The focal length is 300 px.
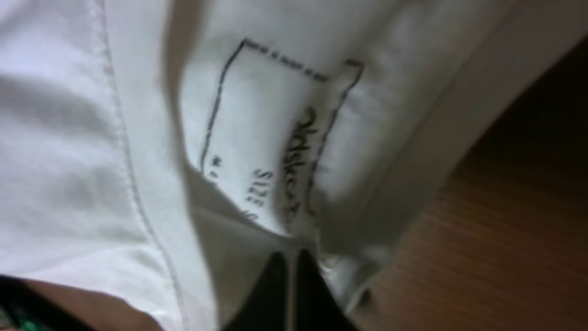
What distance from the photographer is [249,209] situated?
11.2 cm

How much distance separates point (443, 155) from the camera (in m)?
0.095

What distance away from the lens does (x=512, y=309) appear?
10.9 cm

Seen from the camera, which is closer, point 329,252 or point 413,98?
point 413,98

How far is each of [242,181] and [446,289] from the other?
0.091 meters

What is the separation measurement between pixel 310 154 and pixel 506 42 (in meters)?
0.062

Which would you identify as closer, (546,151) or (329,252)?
(546,151)

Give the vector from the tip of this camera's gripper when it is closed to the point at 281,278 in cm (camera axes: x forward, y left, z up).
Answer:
(-2.1, 0.2, 0.6)

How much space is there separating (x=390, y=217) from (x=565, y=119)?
0.056 meters

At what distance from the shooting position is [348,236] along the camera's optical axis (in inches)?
4.33

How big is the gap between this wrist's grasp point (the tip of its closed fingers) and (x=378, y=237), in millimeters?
36

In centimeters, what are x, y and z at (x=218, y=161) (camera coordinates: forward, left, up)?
(10.8, 2.6, 0.1)

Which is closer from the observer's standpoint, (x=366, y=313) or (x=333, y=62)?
(x=333, y=62)

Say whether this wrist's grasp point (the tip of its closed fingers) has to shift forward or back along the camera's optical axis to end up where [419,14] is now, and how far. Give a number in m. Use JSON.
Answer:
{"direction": "back", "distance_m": 0.017}

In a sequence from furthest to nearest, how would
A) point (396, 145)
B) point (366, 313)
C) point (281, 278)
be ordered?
1. point (366, 313)
2. point (396, 145)
3. point (281, 278)

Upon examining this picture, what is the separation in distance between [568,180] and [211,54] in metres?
0.109

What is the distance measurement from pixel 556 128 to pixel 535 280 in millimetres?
56

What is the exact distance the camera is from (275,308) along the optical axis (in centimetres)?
6.1

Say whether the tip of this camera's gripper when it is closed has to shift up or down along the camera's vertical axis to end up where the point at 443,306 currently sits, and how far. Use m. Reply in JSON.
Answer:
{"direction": "down", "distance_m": 0.024}

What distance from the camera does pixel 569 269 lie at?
0.310ft

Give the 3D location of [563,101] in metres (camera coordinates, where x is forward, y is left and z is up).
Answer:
(0.075, -0.069, 0.016)

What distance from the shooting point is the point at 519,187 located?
0.088m

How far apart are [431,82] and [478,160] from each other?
2.8 cm

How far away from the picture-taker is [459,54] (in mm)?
82

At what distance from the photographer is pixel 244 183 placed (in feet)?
0.355

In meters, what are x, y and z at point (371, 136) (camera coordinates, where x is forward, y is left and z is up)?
(0.096, -0.026, 0.009)

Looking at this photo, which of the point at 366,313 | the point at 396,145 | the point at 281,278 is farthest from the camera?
the point at 366,313
